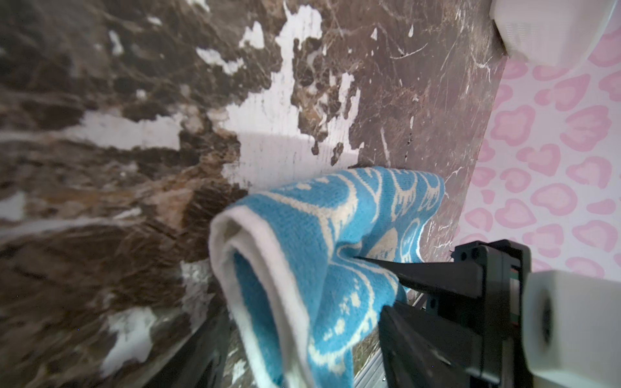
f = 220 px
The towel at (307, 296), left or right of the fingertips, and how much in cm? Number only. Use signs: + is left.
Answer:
-0.3
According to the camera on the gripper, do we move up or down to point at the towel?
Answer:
up
